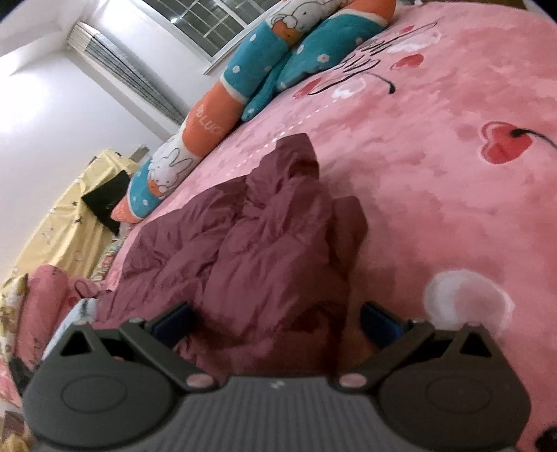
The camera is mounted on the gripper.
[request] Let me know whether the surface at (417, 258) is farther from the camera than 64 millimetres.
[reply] Yes.
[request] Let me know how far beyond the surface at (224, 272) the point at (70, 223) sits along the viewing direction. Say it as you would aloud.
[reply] Nine hundred sixty-one millimetres.
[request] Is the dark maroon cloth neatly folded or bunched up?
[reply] Bunched up
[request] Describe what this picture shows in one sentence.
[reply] A crumpled dark maroon cloth lies on a pink patterned bedspread in front of a black two-fingered gripper, with a rolled-up teal, orange and white patterned fabric behind it.
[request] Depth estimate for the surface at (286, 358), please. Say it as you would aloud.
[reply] Ninety-nine millimetres.
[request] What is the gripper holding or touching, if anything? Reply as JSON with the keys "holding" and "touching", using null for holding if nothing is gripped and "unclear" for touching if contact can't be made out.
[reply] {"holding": null, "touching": "unclear"}
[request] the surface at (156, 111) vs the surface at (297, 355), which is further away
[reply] The surface at (156, 111).
